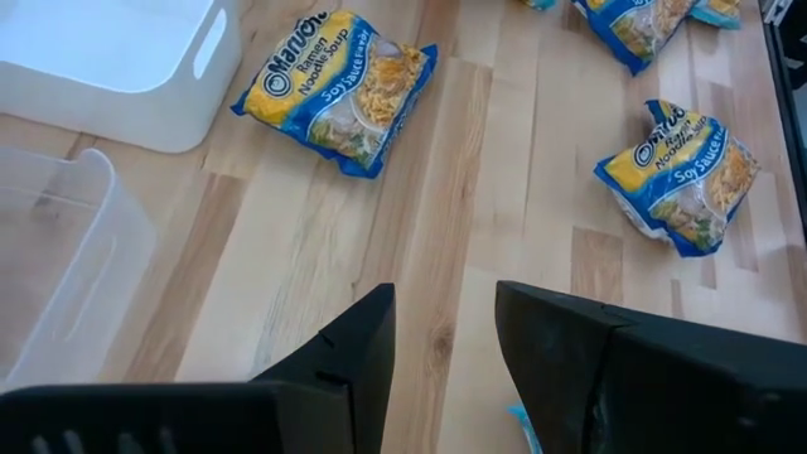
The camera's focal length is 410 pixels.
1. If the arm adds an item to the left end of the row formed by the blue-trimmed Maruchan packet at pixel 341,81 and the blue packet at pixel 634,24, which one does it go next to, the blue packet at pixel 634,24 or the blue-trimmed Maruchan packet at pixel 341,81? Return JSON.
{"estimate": "the blue-trimmed Maruchan packet"}
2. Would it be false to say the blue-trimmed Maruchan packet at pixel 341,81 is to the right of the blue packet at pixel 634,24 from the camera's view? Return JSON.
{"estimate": "yes"}
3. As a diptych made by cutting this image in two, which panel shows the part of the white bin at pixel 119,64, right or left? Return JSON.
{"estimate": "left"}
